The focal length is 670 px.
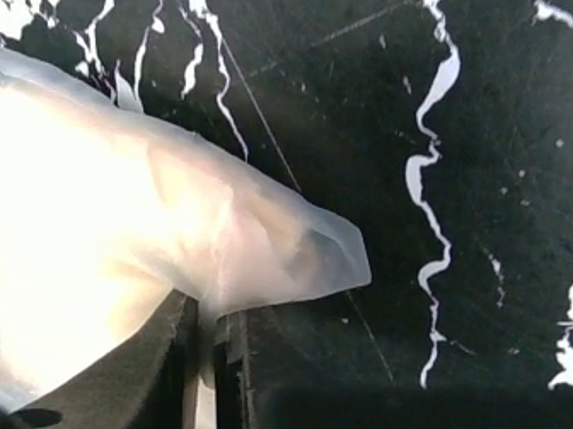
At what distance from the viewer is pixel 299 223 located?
0.132 metres

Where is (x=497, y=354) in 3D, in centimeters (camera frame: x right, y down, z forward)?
(4.5, 3.0, 14.7)

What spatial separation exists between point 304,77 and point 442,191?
0.035m

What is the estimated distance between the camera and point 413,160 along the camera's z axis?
132 mm

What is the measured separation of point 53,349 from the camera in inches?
6.33

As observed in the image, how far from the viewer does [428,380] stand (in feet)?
0.512

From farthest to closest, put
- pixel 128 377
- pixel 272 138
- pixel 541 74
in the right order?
pixel 272 138 → pixel 541 74 → pixel 128 377

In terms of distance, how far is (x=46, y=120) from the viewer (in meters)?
0.136

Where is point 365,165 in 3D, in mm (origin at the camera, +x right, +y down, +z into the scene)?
(16, -10, 136)

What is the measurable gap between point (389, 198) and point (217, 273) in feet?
0.125

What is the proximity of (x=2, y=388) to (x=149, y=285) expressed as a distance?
6.4 cm

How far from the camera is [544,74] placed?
11.8 centimetres

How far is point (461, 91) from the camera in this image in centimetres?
12.3

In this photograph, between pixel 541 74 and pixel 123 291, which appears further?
pixel 123 291

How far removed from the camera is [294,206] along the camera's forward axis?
5.28 inches

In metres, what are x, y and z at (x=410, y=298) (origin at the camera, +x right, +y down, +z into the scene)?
(0.027, 0.018, 0.148)

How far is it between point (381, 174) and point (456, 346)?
0.143 ft

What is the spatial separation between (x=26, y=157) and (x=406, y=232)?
82mm

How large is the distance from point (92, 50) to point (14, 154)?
2.8 cm

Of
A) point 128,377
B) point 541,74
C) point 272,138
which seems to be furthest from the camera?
point 272,138

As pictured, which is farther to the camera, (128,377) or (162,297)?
(162,297)

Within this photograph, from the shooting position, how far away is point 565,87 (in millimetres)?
118
